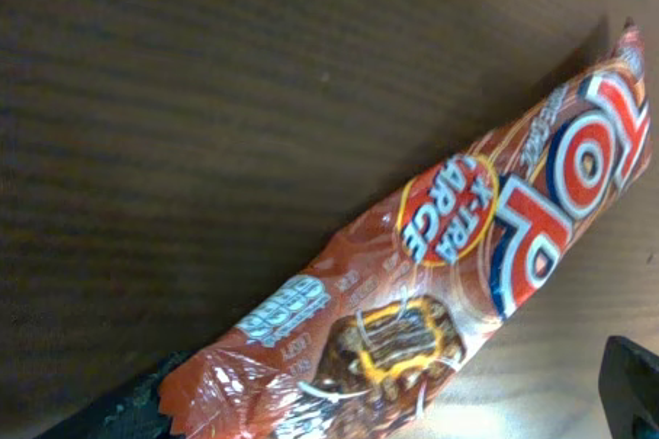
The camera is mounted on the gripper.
<question>Find: distance between gripper tips and the red-orange packet at (328, 368). I need it in centimetres.</question>
<answer>1.2</answer>
